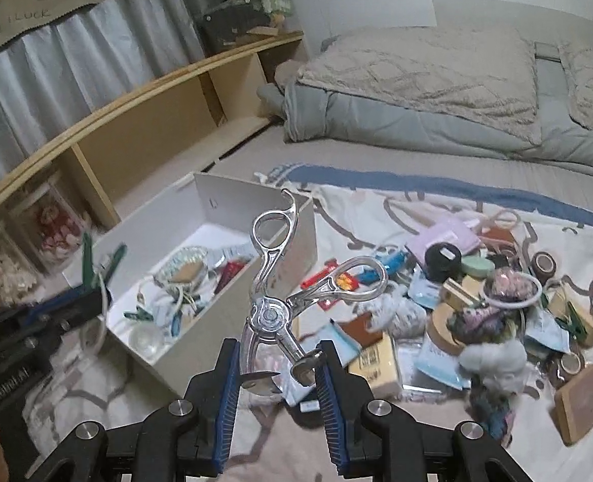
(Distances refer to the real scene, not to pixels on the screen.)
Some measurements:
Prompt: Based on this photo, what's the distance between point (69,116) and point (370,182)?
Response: 89.0 cm

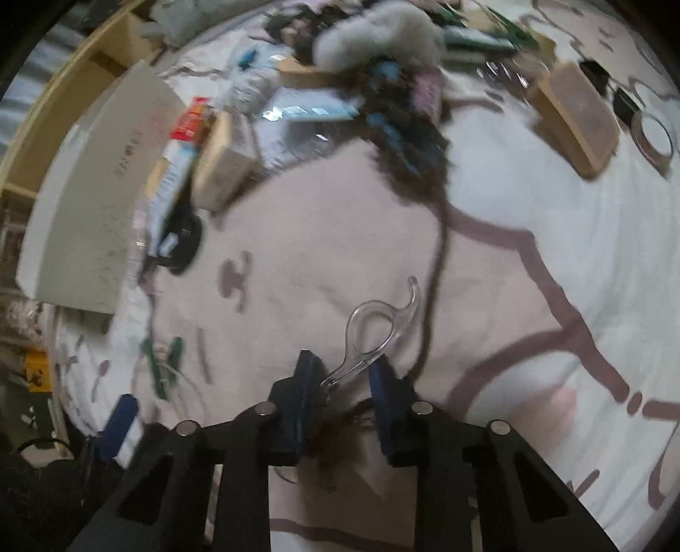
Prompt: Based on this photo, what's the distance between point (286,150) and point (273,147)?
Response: 1.4 cm

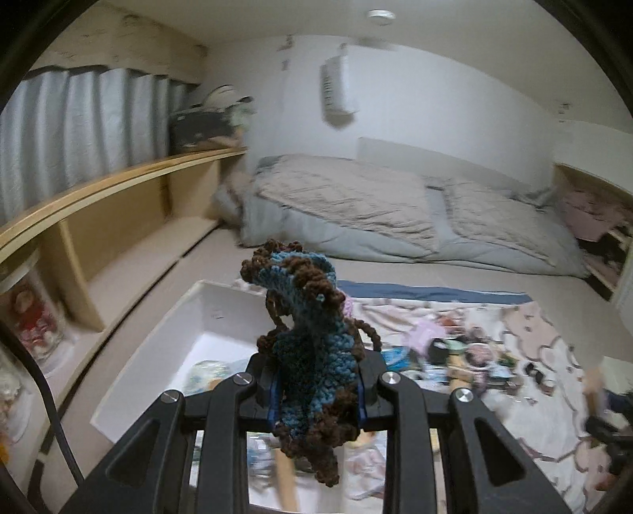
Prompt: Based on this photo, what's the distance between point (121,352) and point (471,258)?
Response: 116.6 cm

